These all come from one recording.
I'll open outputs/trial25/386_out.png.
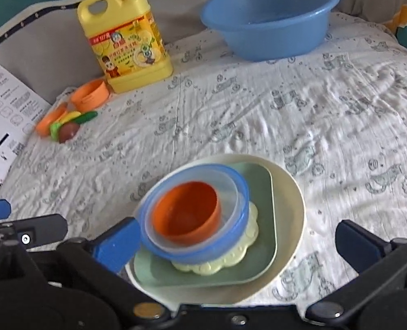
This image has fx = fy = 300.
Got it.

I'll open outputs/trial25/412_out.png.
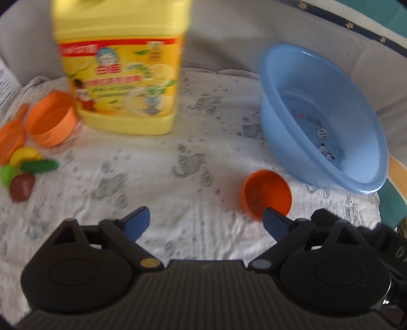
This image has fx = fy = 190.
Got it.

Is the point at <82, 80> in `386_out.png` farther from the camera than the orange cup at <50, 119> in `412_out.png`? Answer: yes
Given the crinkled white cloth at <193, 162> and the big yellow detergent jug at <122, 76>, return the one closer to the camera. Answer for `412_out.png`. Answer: the big yellow detergent jug
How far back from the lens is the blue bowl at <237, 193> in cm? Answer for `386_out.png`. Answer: 25.7 cm
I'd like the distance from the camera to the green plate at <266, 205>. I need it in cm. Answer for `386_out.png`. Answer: 28.1 cm
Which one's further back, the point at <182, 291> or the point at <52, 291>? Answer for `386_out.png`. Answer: the point at <182, 291>
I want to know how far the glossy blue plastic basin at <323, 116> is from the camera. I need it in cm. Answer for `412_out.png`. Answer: 33.9 cm
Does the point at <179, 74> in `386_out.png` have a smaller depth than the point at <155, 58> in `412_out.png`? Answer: no
